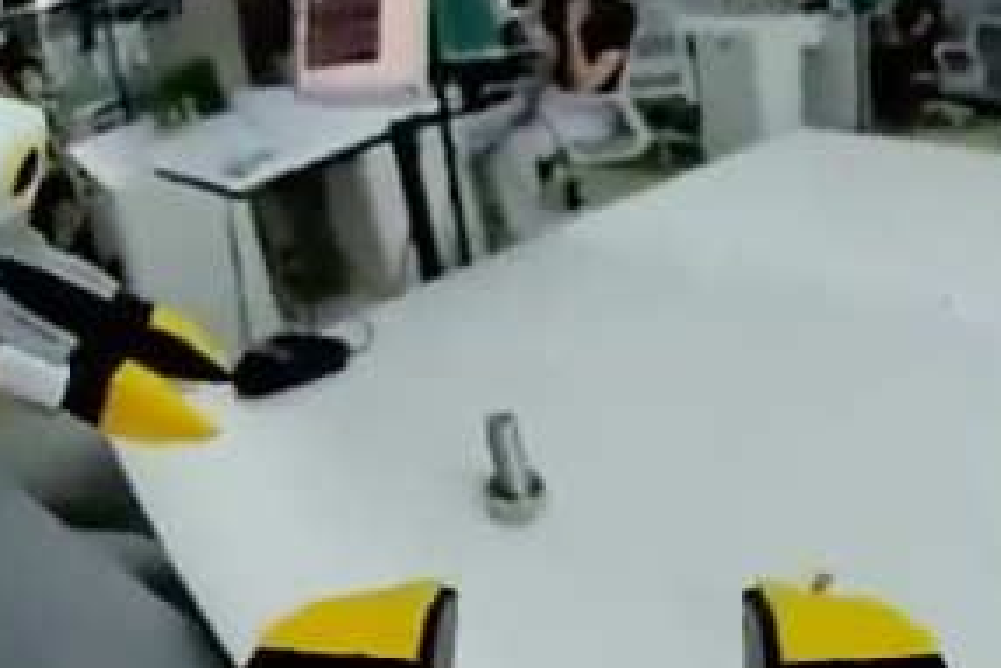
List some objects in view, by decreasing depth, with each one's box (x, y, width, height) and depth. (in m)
1. white desk: [70, 91, 385, 259], 1.969 m
2. black computer mouse: [231, 332, 123, 67], 0.610 m

